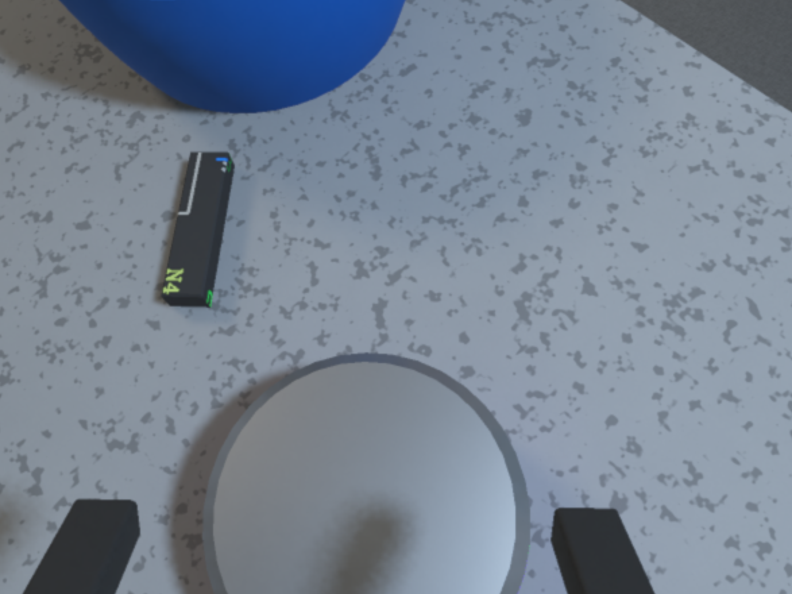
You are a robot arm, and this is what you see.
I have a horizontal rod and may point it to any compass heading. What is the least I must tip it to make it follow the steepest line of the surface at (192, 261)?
around 0°

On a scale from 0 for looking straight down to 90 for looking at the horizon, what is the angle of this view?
around 23°

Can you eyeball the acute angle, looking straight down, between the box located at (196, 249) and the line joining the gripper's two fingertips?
around 87°

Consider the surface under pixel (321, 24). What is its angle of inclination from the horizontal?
around 81°

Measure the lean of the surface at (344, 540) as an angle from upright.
around 90°

